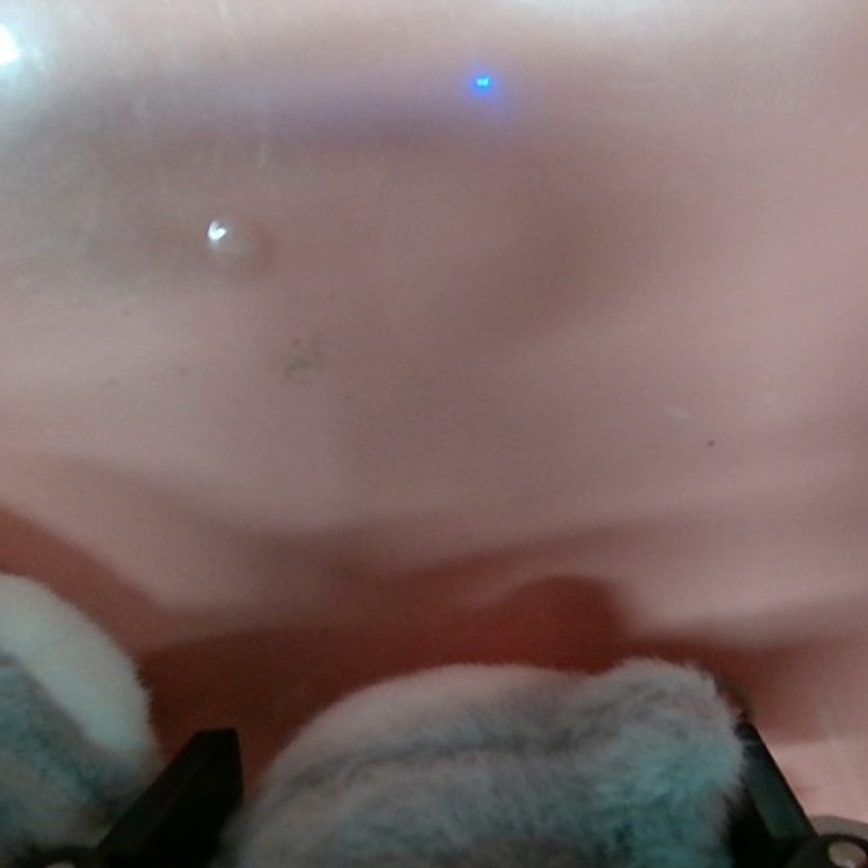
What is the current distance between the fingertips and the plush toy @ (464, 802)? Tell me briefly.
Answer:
From the fingertips, the distance to the plush toy @ (464, 802) comes to 40 millimeters.
